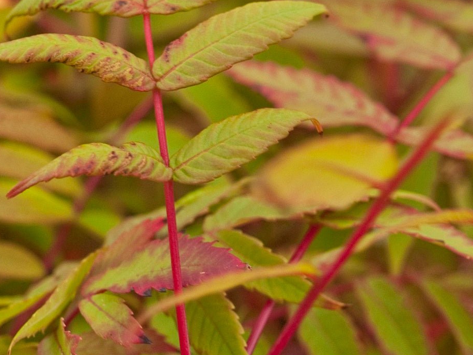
> How far does the camera sit from the green leaflet at (75,58)?
32.8 cm
> Where along the depth axis is the plant branch at (271,303), counting from the camera?
37.0 cm
> What's the yellow leaf at (327,171)'s width?
1.8 cm
